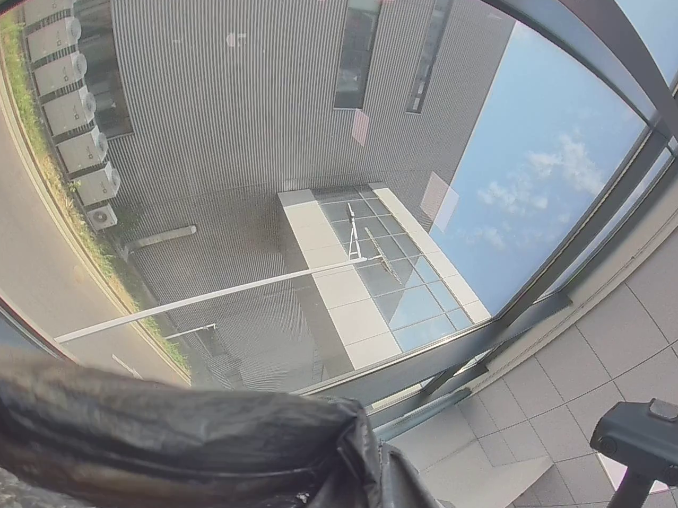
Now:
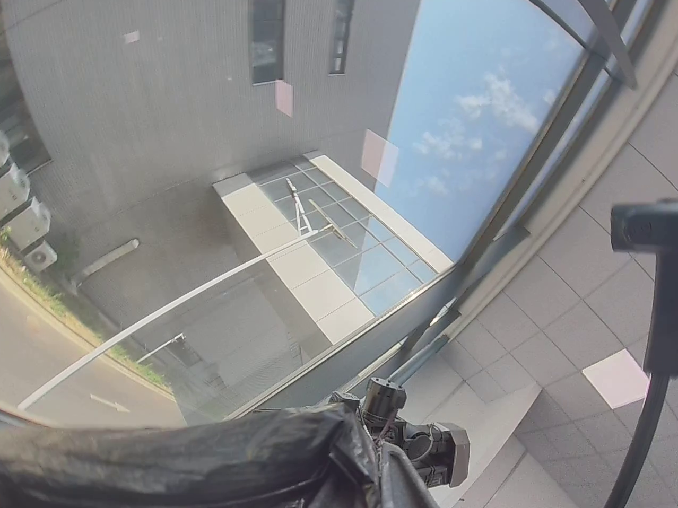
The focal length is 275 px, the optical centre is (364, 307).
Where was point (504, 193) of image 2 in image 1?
[553, 257]
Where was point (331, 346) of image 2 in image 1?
[353, 370]
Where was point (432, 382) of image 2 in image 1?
[443, 432]
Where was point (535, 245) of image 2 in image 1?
[575, 316]
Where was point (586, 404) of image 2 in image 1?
[594, 488]
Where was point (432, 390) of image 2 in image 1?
[442, 440]
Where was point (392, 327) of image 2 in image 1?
[417, 367]
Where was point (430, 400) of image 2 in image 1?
[437, 450]
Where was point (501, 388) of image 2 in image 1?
[511, 454]
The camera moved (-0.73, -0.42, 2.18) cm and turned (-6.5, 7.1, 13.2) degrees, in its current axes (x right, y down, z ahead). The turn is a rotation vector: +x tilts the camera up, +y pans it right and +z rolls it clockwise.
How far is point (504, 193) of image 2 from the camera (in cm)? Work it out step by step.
In image 1: (553, 257)
Lens distortion: too large to triangulate
Depth by eye: about 133.7 cm
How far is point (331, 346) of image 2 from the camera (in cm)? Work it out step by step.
In image 1: (353, 370)
Lens distortion: small
Without the rotation = (353, 370) rotated by (6.5, -7.1, -13.2) degrees = (330, 343)
Disparity in y = 343 - 346 = -3 px, too small to triangulate
Depth by eye: about 132.9 cm
